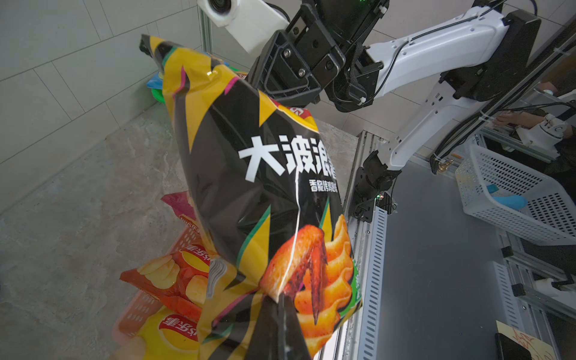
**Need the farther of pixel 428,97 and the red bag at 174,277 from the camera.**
I think pixel 428,97.

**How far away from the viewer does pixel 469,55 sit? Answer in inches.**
11.2 inches, roughly.

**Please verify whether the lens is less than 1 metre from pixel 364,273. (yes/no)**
Yes.

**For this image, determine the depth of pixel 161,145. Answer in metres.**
It's about 0.614 metres away.

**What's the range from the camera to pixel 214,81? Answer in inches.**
4.0 inches.

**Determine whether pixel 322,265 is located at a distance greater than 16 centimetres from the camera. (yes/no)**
No.

